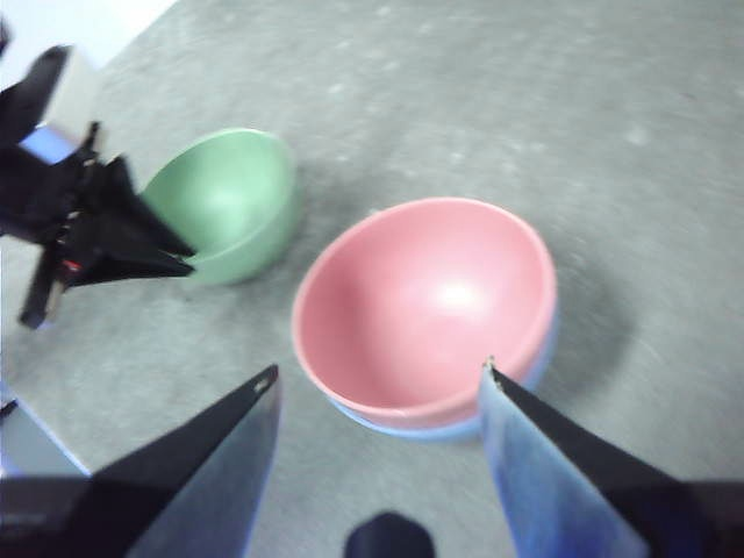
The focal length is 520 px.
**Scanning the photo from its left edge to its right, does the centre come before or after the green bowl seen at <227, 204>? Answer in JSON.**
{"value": "after"}

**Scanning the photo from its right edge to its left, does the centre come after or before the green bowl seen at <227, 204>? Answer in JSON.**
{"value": "before"}

